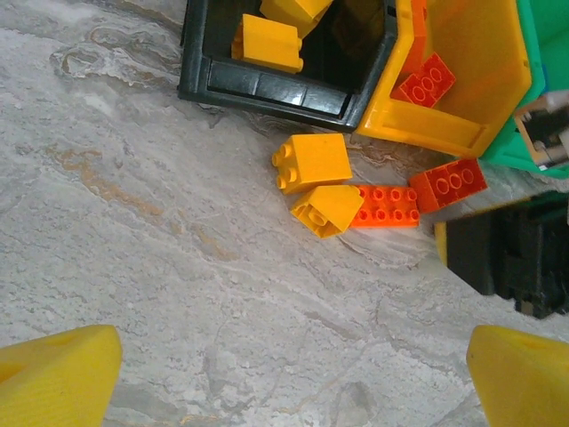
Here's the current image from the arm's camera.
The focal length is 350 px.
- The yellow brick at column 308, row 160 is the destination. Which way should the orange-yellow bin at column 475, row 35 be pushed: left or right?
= left
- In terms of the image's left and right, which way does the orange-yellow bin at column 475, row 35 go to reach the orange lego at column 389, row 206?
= left
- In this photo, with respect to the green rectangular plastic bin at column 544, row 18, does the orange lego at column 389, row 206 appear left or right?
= left
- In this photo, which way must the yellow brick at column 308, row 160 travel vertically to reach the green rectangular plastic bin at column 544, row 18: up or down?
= up
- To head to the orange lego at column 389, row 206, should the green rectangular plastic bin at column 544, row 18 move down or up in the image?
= down
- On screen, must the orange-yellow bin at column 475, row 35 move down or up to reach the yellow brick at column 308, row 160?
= down
